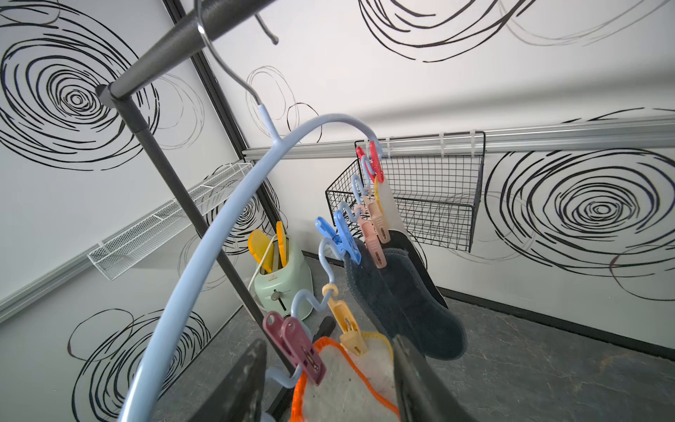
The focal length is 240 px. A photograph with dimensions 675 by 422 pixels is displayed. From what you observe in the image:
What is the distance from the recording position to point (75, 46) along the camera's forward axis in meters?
0.52

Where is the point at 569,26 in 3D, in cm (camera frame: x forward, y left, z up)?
(31.1, -31.6, 22.6)

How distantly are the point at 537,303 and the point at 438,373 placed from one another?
285 millimetres

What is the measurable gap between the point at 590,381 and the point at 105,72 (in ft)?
3.85

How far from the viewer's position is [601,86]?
32.7 centimetres

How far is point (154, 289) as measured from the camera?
67.5 cm

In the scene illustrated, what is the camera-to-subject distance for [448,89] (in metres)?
0.42

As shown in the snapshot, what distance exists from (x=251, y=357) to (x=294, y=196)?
79.4 centimetres

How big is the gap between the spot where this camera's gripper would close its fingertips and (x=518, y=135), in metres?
0.46

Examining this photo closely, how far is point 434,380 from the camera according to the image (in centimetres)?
7.0

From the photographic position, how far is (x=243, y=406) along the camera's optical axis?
70 mm

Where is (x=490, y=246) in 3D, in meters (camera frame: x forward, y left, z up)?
(0.558, -0.380, -0.080)

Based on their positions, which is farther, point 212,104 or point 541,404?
point 212,104

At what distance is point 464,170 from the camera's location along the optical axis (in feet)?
1.53

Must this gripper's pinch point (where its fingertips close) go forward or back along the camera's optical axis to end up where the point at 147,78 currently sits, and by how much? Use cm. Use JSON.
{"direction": "forward", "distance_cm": 10.6}

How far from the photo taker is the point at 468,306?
0.59 meters

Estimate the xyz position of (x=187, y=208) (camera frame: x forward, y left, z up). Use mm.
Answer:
(330, 200, 3)

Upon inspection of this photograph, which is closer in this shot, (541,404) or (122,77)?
(122,77)

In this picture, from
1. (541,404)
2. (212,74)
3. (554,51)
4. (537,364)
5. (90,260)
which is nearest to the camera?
(554,51)

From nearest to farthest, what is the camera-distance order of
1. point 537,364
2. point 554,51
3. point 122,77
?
point 122,77, point 554,51, point 537,364

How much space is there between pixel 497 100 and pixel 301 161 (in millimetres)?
513

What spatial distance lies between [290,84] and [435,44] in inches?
13.68

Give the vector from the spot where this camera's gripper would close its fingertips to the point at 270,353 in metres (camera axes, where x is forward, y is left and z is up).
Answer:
(0.552, 0.167, -0.317)

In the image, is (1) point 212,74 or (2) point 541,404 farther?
(1) point 212,74

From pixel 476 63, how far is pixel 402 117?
14.7cm

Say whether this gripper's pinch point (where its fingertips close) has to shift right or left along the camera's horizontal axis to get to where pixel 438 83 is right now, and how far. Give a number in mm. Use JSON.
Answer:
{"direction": "right", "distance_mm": 194}

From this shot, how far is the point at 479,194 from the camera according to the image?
43.3 cm
